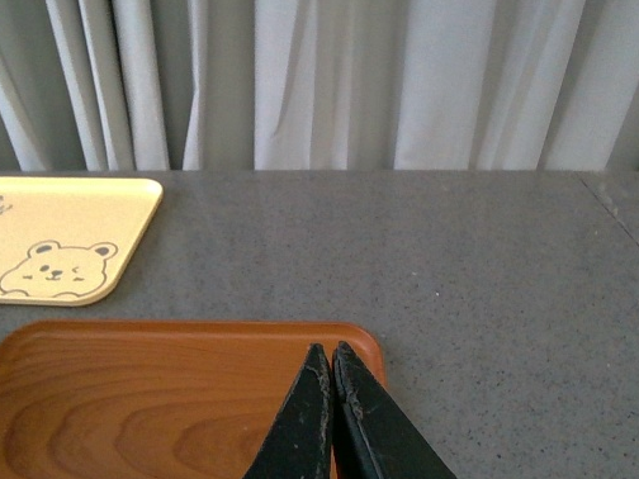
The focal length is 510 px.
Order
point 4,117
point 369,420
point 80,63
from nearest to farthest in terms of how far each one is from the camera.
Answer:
point 369,420 < point 80,63 < point 4,117

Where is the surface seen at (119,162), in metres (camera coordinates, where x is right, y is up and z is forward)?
(-0.264, 0.101, 0.652)

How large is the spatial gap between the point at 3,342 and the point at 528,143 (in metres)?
0.597

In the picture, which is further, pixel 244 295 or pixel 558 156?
pixel 558 156

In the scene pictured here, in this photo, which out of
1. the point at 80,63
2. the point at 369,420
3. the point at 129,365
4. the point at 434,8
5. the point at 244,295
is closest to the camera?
the point at 369,420

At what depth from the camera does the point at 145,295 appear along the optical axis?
455 millimetres

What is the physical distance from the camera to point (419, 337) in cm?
42.3

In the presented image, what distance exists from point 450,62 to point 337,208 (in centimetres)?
20.3

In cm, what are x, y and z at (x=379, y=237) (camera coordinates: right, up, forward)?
(6.3, 0.2, 54.2)

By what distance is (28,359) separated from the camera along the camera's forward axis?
0.388m

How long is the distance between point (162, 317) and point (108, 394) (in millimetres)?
88

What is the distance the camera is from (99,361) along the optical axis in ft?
1.271

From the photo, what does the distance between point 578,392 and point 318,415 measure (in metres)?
0.370

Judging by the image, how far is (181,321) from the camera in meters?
0.412

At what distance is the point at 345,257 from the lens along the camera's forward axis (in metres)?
0.510

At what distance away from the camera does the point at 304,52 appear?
557 millimetres

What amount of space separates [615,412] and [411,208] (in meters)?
0.294

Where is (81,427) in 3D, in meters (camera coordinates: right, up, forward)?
(-0.165, -0.131, 0.338)

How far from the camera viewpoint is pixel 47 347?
0.398m

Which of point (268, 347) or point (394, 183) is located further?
point (394, 183)

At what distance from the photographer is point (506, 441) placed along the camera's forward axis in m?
0.345

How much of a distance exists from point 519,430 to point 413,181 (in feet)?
1.166

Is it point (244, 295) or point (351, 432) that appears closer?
point (351, 432)
